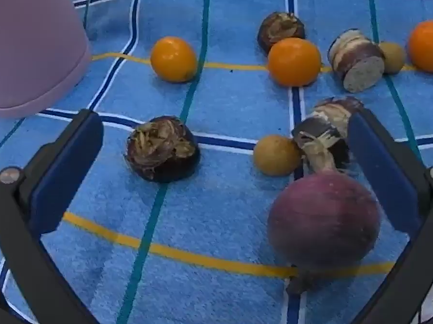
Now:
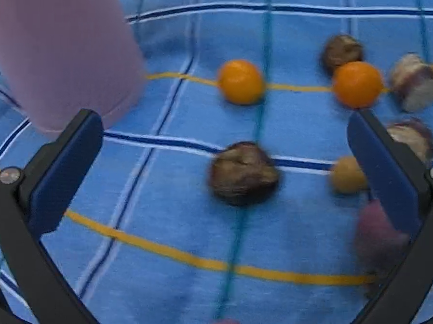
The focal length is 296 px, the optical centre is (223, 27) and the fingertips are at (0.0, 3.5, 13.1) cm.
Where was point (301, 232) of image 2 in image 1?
[219, 213]
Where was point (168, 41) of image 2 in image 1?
[112, 23]
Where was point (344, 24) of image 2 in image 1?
[285, 2]
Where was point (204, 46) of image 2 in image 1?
[144, 26]
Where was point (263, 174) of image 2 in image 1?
[177, 149]
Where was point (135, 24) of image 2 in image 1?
[83, 8]
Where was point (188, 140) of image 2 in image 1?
[116, 116]
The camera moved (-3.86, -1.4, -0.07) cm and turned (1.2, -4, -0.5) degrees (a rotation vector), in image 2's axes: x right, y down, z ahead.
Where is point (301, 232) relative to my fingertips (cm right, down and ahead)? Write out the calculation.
In image 1: (219, 213)
Lens distortion: too large to triangulate
Depth ≈ 13.7 cm
Right of the camera ≈ 4.5 cm
Down from the camera ≈ 11.9 cm
From the fingertips = (right, down, depth) - fingertips = (4.5, 11.9, 13.7) - (0.0, 3.5, 13.1) = (4.5, 8.4, 0.6) cm
Is that point where the fingertips would close? no
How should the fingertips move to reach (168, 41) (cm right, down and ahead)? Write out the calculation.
In image 1: (112, 23)
Lens distortion: too large to triangulate
Depth ≈ 31.3 cm
Right of the camera ≈ -6.0 cm
Down from the camera ≈ 1.5 cm
From the fingertips = (right, down, depth) - fingertips = (-6.0, 1.5, 31.3) - (0.0, 3.5, 13.1) = (-6.0, -2.0, 18.2) cm
Is that point where the fingertips would close? no
